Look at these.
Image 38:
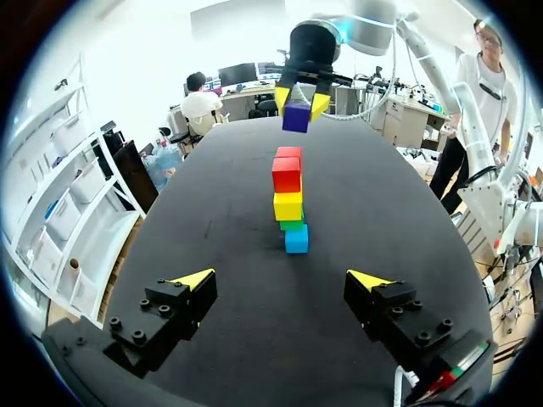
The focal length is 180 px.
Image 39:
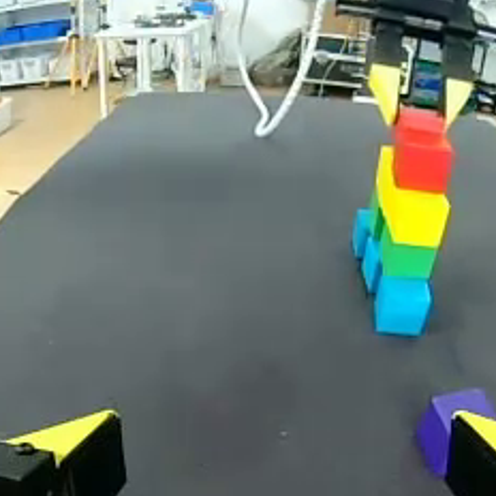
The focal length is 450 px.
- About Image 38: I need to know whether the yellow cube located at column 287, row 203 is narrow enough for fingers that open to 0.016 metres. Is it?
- No.
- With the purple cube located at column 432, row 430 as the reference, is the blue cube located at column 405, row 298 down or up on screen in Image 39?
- Up.
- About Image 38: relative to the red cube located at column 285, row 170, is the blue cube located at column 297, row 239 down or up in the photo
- Down.
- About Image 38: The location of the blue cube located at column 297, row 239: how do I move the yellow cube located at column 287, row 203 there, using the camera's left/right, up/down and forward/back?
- Right 0.015 metres, down 0.046 metres and forward 0.034 metres.
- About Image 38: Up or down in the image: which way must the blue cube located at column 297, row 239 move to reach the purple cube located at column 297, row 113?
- Up.
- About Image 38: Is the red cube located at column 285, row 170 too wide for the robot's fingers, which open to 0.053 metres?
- No.
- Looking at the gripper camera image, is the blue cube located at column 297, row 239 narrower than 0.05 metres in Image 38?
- Yes.
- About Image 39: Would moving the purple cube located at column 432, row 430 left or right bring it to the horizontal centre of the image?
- Left.
